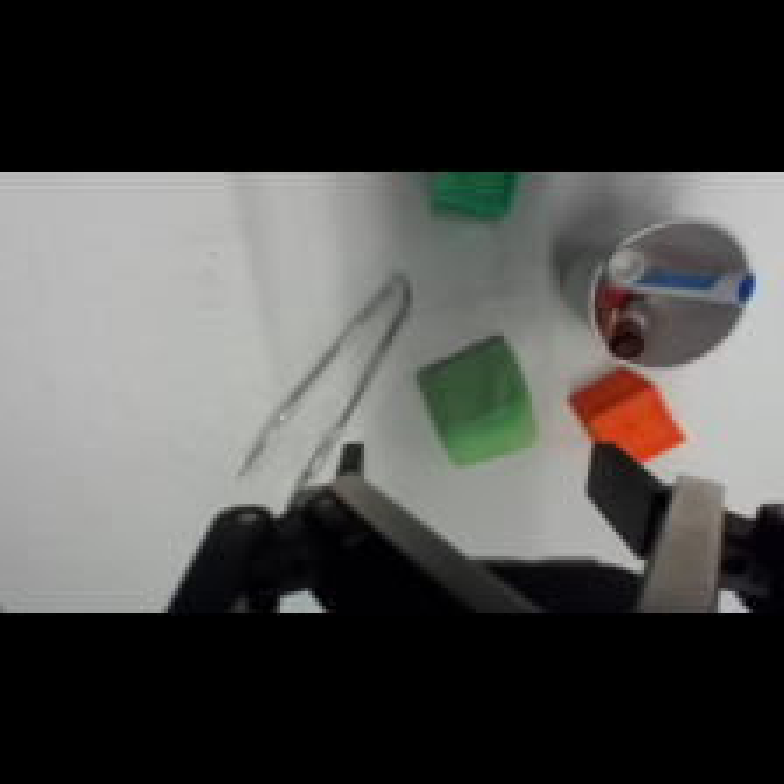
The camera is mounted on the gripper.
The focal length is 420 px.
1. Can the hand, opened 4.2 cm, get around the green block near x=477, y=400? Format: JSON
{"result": false}
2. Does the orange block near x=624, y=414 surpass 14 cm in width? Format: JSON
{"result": false}
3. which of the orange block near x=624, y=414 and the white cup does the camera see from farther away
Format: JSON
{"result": "orange block"}
